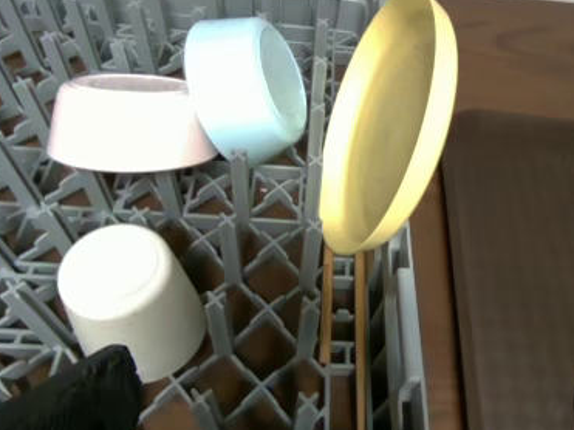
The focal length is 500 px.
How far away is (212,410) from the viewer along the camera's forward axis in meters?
0.305

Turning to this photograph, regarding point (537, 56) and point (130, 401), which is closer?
point (130, 401)

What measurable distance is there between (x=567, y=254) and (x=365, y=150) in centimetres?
20.1

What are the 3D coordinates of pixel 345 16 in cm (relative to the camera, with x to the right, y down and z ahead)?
(6.4, -21.4, 52.9)

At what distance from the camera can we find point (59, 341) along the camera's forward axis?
0.339m

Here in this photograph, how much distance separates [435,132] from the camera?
25.6 cm

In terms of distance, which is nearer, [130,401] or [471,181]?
[130,401]

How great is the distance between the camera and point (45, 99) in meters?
0.486

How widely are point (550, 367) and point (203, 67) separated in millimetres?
329

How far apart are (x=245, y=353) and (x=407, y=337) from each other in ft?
0.438

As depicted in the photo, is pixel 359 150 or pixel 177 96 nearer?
pixel 177 96

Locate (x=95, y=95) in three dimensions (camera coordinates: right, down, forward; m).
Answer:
(-0.121, -0.077, 0.336)

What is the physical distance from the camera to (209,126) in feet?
1.166

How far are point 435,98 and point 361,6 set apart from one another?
30.2cm

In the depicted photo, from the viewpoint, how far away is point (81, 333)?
28.2cm

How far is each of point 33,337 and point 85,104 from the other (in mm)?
159

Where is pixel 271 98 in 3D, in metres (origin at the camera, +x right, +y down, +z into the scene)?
(-0.010, -0.083, 0.358)

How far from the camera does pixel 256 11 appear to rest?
1.781ft

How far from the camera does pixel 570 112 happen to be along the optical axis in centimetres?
51.3

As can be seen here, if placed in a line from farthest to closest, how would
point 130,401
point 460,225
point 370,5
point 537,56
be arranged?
point 537,56
point 370,5
point 460,225
point 130,401

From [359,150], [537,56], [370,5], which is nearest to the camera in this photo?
[359,150]

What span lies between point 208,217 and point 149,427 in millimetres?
154

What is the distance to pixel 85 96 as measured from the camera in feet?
1.105
